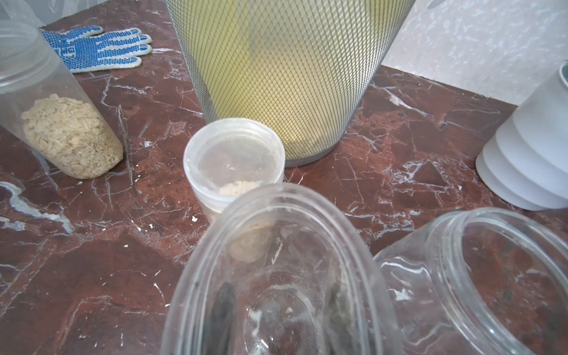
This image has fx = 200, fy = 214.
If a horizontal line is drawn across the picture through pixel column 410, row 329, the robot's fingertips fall above it.
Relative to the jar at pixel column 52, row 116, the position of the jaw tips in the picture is lower.
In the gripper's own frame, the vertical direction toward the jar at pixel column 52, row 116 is up.
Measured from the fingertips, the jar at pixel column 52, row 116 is 23.0cm away.
